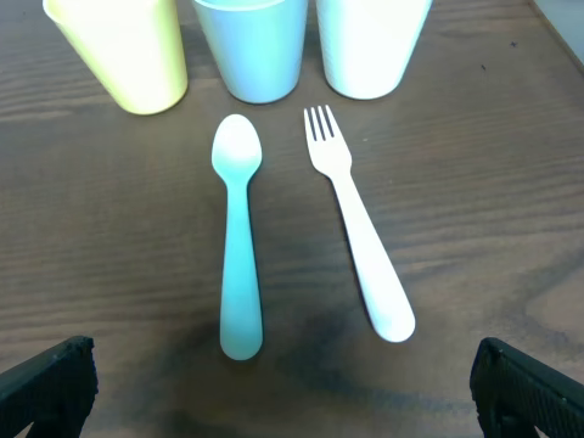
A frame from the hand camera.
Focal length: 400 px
> Point to a fork, then give the depth in inches. Answer in JSON.
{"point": [359, 231], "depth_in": 9.1}
> Checking: how far is the spoon from my camera right now in inches? Answer in JSON.
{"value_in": 9.1}
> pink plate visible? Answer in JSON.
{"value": false}
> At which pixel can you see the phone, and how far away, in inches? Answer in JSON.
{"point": null, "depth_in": null}
